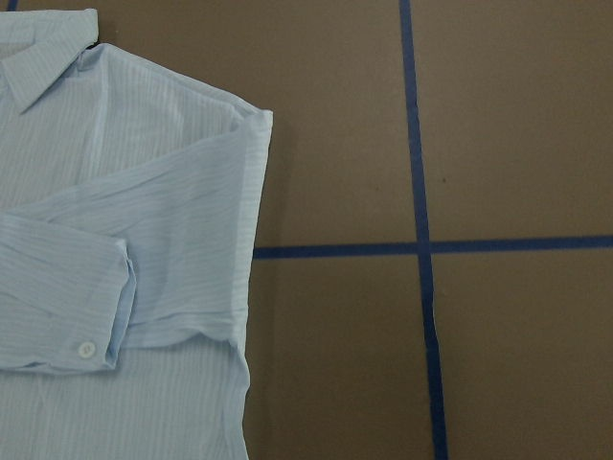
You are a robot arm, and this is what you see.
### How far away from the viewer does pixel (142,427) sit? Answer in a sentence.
In camera coordinates, pixel (142,427) has a depth of 0.326 m.

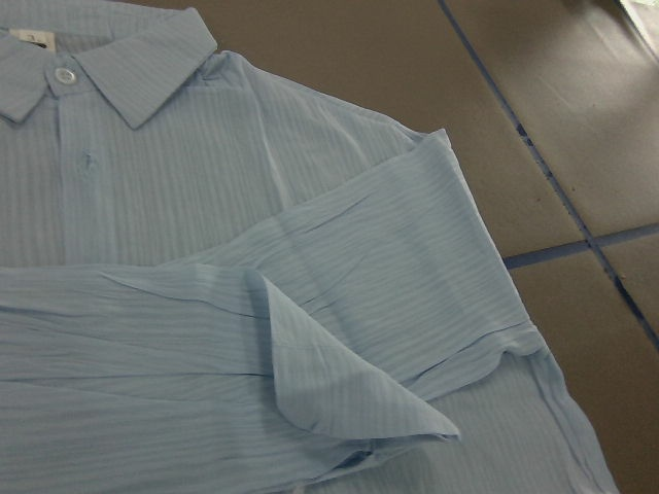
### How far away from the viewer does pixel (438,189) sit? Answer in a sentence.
In camera coordinates, pixel (438,189) has a depth of 0.390 m.

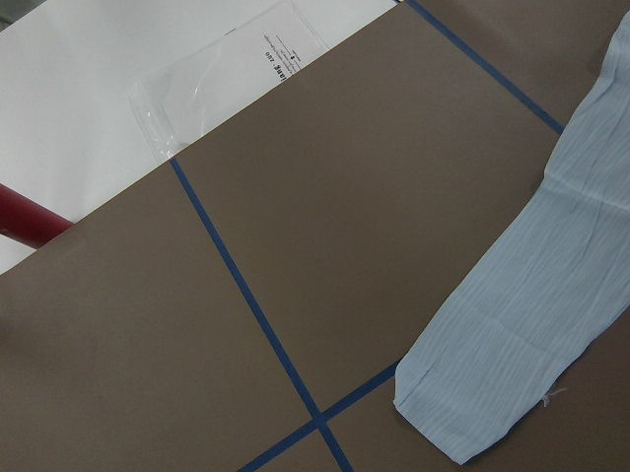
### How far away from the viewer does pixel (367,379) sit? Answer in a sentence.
In camera coordinates, pixel (367,379) has a depth of 0.470 m.

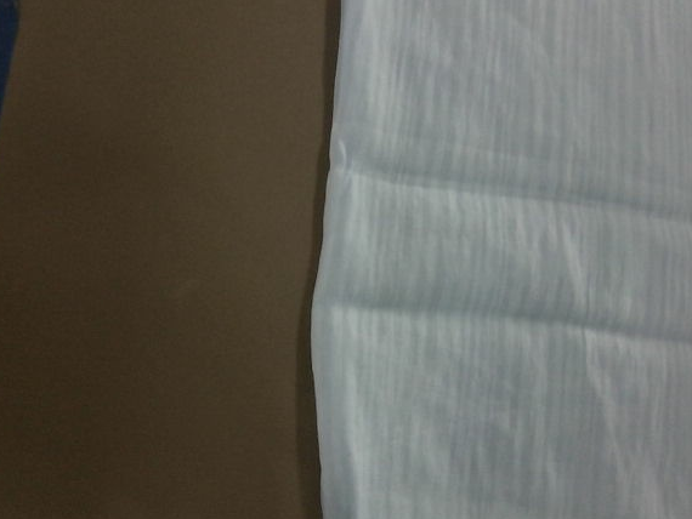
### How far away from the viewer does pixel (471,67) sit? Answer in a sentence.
In camera coordinates, pixel (471,67) has a depth of 0.194 m.

